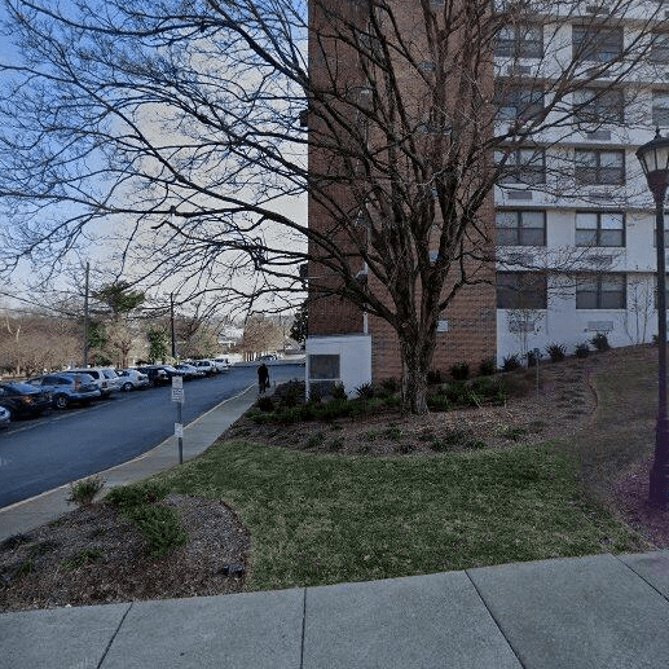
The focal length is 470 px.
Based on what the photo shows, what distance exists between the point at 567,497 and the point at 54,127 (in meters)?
8.75

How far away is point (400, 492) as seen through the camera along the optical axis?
5.74 meters

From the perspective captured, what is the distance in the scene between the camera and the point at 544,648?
299cm

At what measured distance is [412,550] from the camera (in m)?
4.39

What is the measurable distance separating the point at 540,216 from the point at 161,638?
21.6 metres

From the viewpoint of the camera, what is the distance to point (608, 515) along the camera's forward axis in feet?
16.0

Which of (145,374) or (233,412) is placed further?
(145,374)

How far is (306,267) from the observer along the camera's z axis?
35.8 ft

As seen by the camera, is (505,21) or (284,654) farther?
(505,21)

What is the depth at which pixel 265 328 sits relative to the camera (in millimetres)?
12621

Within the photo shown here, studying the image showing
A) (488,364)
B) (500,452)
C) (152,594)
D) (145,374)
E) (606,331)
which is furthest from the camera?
(145,374)

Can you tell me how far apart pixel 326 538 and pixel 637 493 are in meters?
3.57

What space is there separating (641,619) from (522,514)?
1.77m

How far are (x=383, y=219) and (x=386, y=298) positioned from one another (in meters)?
7.59

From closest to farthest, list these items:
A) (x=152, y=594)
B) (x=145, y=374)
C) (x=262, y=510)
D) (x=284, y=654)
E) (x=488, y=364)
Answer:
(x=284, y=654)
(x=152, y=594)
(x=262, y=510)
(x=488, y=364)
(x=145, y=374)

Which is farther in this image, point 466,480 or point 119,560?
point 466,480

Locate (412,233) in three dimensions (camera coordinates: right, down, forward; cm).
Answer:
(153, -199, 922)

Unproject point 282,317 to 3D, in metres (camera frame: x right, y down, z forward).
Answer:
(-1.11, -0.37, 10.28)

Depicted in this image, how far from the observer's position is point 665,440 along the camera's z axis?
17.1 ft

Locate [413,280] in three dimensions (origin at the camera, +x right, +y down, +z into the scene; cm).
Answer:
(158, -108, 934)

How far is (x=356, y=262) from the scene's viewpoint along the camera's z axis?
17662mm

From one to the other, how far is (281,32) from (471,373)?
43.2 ft

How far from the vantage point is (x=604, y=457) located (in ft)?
21.0
